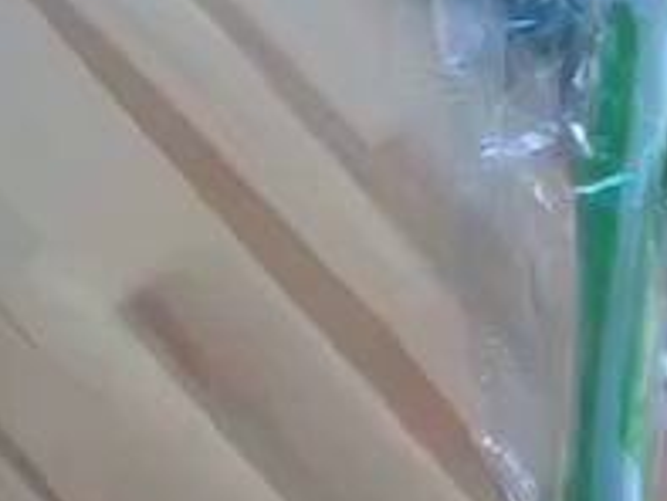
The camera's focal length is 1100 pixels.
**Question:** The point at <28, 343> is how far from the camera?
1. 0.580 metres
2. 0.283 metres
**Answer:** 2.

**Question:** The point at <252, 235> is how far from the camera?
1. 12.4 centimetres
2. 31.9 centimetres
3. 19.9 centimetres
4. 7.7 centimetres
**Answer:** 2.

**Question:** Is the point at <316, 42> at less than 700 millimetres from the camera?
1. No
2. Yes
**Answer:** 2.

